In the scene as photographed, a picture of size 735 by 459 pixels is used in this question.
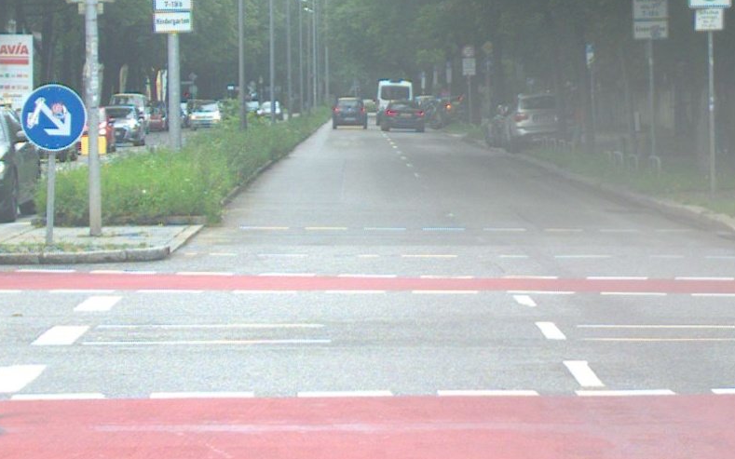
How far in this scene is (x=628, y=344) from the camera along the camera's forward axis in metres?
19.2

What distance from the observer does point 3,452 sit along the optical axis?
13694 millimetres

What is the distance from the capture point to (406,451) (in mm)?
13727

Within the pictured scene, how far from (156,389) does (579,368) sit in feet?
8.62

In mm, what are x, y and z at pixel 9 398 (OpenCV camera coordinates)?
(-1794, 844, 16071)

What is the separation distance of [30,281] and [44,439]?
1159 centimetres

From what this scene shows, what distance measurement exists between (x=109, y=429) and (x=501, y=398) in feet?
7.79

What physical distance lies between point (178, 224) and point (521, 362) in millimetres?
17684

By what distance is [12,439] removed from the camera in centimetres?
1410

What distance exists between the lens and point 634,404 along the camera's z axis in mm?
15405

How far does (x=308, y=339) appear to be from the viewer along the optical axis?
19713 millimetres

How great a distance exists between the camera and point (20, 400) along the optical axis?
52.3 feet

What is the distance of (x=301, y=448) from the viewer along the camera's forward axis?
1371cm

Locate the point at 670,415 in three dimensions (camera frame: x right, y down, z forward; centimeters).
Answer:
(143, 87, 1509)

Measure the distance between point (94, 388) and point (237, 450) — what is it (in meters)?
2.84

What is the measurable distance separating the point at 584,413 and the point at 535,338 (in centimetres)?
457

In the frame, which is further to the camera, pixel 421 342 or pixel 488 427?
pixel 421 342

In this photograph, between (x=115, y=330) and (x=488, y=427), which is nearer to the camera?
(x=488, y=427)

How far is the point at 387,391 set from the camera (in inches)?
643

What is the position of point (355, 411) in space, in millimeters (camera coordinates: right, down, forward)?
(-58, 864, 15322)
